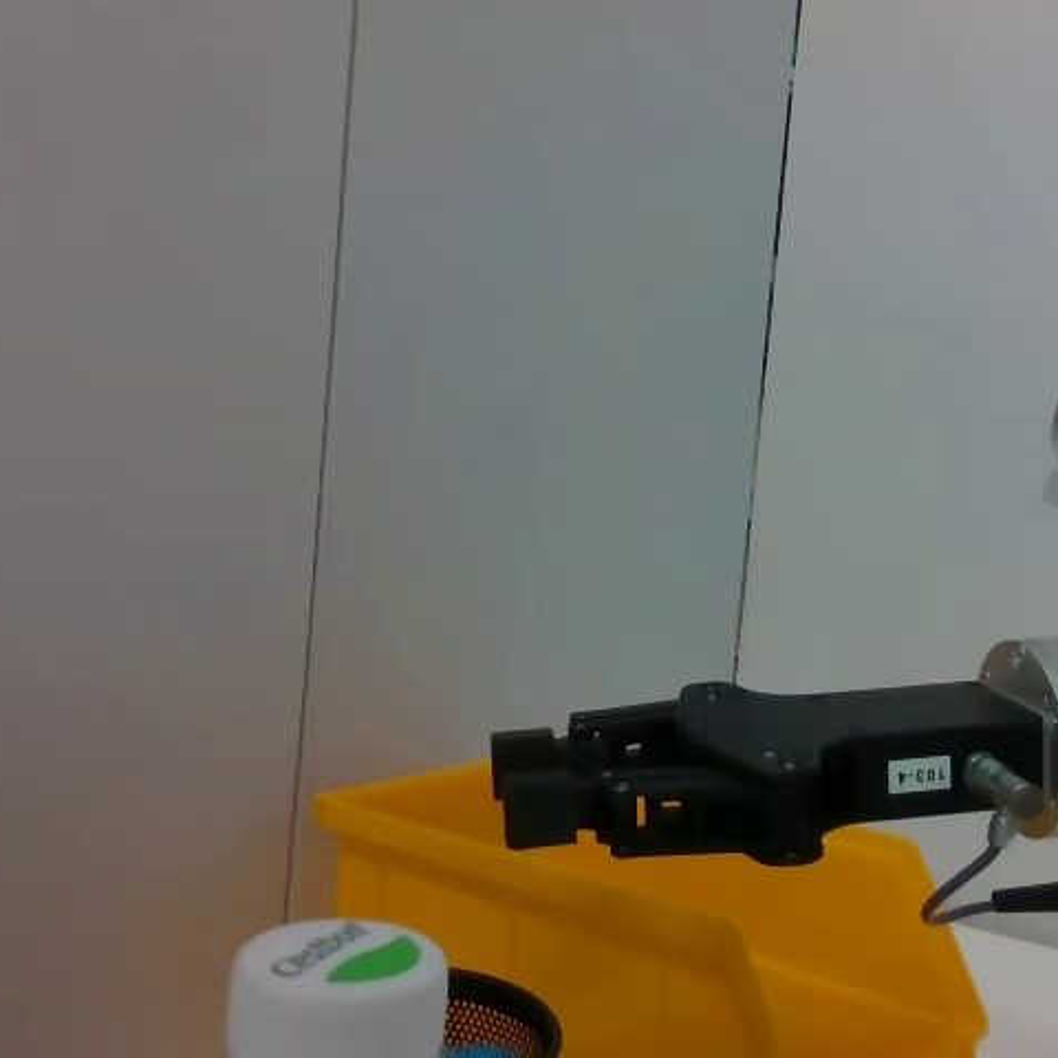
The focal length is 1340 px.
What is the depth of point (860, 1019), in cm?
51.3
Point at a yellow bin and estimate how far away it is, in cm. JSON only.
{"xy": [708, 957], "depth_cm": 40.9}
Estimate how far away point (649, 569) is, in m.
0.764
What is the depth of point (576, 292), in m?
0.664
